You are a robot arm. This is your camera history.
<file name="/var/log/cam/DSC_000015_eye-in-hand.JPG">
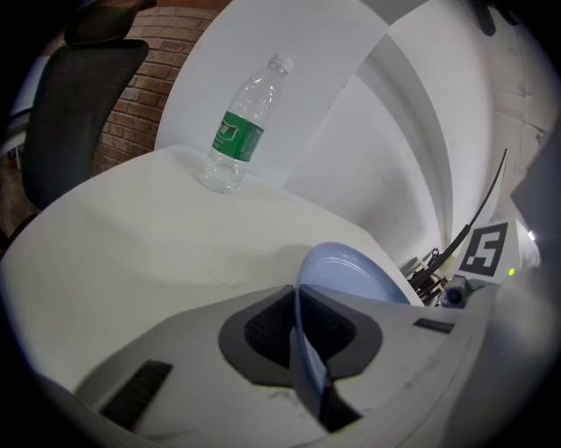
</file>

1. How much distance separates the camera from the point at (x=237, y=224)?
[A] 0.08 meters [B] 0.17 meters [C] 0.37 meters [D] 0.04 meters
B
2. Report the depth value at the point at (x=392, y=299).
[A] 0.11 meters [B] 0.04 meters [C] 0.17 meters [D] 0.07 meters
C
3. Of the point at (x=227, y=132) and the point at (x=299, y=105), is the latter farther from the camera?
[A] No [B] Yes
B
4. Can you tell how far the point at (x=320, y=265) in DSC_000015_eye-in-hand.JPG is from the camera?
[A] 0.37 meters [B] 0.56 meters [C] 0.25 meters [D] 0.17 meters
D
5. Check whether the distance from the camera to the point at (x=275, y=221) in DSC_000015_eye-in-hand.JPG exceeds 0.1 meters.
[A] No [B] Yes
B
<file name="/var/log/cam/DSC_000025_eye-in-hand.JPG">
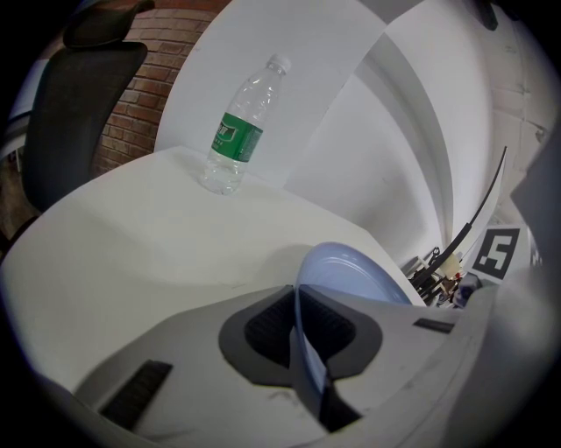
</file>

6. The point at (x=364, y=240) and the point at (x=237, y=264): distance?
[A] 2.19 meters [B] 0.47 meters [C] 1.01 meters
B
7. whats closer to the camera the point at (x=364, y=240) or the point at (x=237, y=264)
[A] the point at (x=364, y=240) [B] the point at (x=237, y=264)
B
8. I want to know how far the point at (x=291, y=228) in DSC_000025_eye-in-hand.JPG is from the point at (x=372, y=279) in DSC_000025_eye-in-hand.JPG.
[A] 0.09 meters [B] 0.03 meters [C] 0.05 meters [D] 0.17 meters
D
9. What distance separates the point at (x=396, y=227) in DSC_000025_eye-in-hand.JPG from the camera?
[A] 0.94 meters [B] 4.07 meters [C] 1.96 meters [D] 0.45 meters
A
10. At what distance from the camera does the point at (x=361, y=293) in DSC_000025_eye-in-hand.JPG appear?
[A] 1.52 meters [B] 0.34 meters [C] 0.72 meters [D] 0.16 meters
D
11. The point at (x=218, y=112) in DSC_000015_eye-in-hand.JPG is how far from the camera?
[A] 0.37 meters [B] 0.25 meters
B
